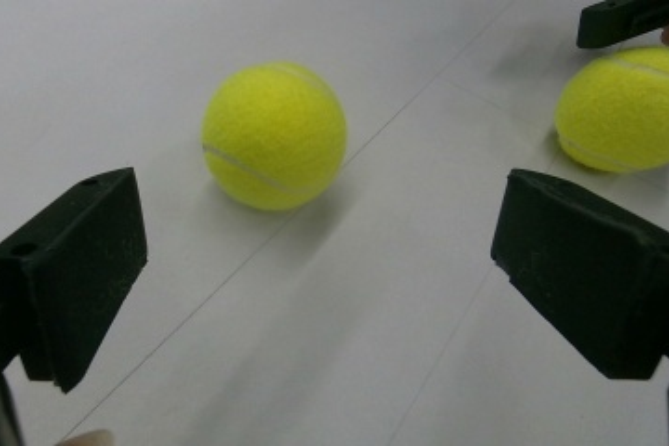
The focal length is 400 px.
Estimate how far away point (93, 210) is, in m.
0.077
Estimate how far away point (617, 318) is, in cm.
6.6
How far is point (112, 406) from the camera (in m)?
0.150
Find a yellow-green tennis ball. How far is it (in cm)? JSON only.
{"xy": [272, 132], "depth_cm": 15.7}
